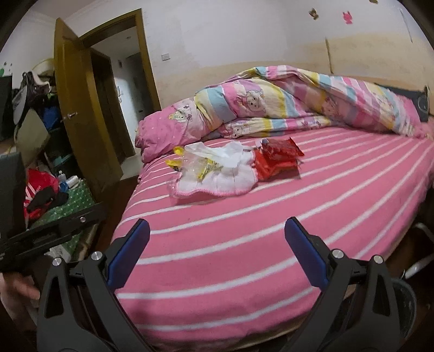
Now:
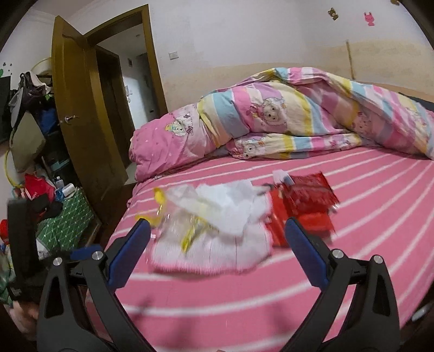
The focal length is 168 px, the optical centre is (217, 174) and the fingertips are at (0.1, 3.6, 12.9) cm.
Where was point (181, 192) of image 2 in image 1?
[194, 147]
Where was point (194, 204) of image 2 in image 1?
[203, 154]
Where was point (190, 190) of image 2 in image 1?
[199, 147]
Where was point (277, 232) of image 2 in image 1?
[260, 172]
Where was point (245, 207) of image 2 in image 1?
[237, 156]
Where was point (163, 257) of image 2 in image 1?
[185, 187]
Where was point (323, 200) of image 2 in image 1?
[291, 152]
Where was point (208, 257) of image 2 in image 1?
[215, 186]
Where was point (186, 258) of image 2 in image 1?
[202, 184]
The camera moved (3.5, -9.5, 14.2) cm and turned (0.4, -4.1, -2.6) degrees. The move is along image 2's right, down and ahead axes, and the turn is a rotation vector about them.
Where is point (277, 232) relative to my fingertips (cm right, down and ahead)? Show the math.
In image 1: (260, 172)
Lens distortion: too large to triangulate
Depth by eye ≈ 25.0 cm
Right of the camera ≈ 9.7 cm
Down from the camera ≈ 9.5 cm
Offset = (right, down, depth) - fingertips = (9.7, 9.5, 25.0) - (0.1, 3.6, 12.9) = (9.6, 5.9, 12.1) cm
Is that point where the fingertips would close? no
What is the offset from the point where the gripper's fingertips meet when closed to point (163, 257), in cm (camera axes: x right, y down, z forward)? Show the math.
In image 1: (185, 187)
Lens distortion: too large to triangulate
Depth by eye ≈ 22.2 cm
Right of the camera ≈ -8.2 cm
Down from the camera ≈ 12.6 cm
Offset = (right, down, depth) - fingertips = (-8.2, 12.6, 22.2) - (0.1, 3.6, 12.9) = (-8.3, 9.0, 9.3) cm
Is that point where the fingertips would close? no
